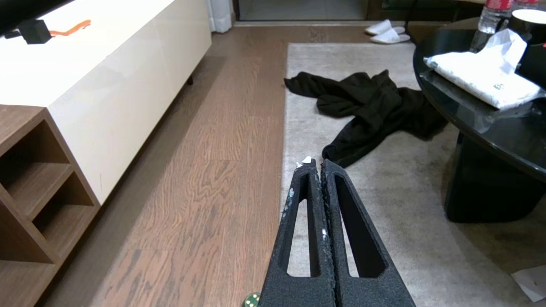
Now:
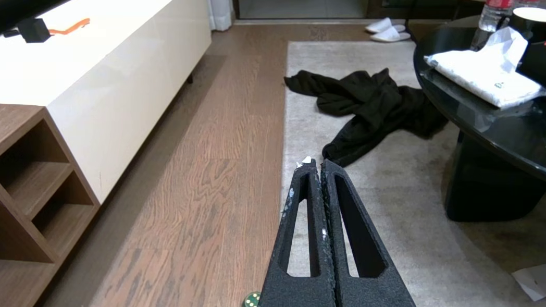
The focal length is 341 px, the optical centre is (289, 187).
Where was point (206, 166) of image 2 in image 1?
[206, 167]
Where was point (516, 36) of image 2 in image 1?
[515, 37]
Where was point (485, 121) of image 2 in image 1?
[485, 122]
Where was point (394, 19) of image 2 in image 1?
[394, 20]
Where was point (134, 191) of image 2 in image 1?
[134, 192]
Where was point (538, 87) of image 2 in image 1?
[538, 88]
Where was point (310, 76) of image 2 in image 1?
[310, 78]
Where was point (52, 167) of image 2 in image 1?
[53, 167]
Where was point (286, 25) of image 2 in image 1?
[286, 26]
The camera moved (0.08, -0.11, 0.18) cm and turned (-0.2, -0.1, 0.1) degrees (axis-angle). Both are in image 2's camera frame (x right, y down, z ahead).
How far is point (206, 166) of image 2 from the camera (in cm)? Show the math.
Match in image 1: (206, 167)
Lens distortion: small
Corrected for the turn = (206, 167) rotated by (0.2, 0.1, -0.1) degrees = (207, 166)
Disparity in x = 207 - 206 = 1 px, too small to triangulate
Depth by eye ≈ 117.8 cm
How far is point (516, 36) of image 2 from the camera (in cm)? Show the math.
Match in image 1: (515, 37)
Lens distortion: small
Corrected for the turn = (515, 37) rotated by (0.2, 0.1, -0.1) degrees = (516, 35)
Disparity in y = 35 - 36 = -1 px, too small to triangulate
Depth by eye ≈ 62.4 cm
